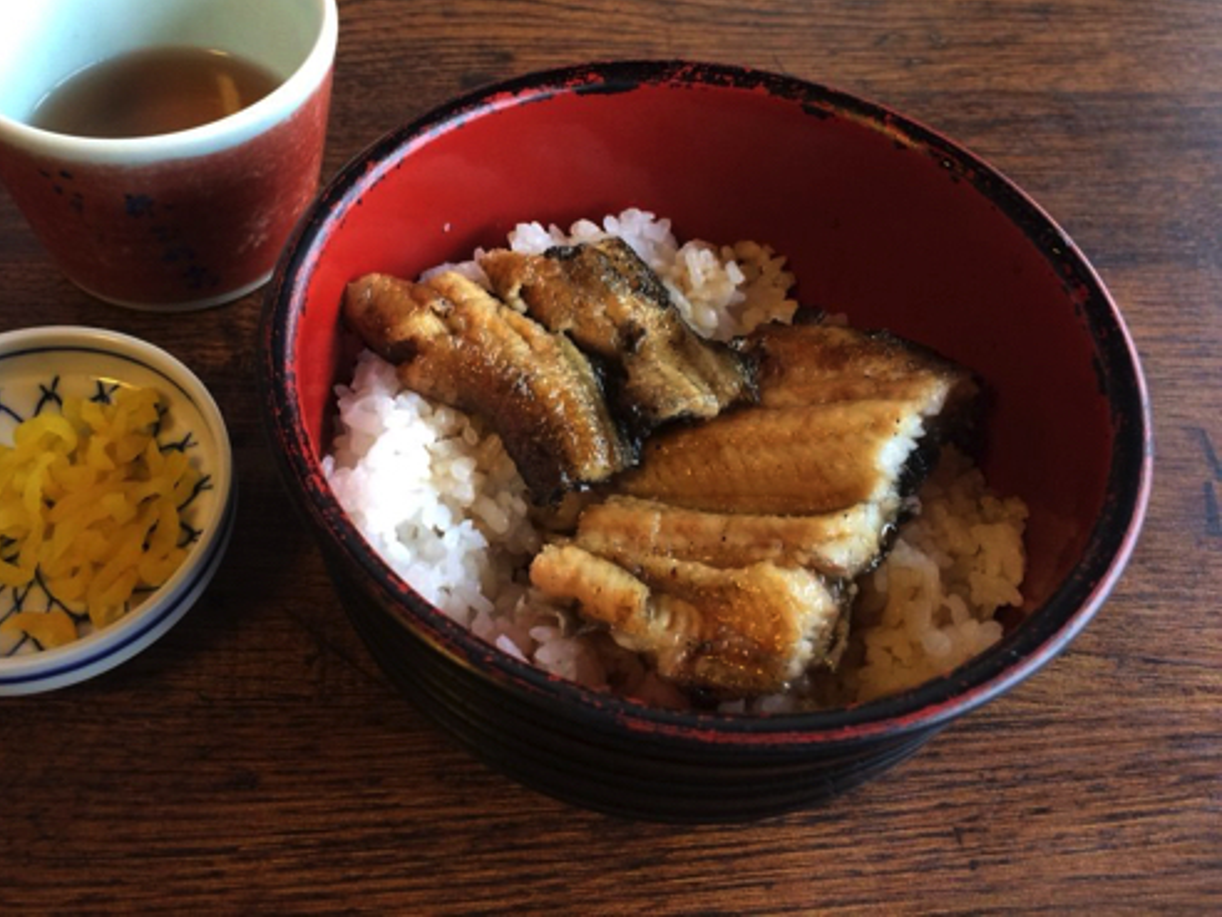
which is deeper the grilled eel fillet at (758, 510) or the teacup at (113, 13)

Looking at the grilled eel fillet at (758, 510) and the teacup at (113, 13), the one further back is the teacup.

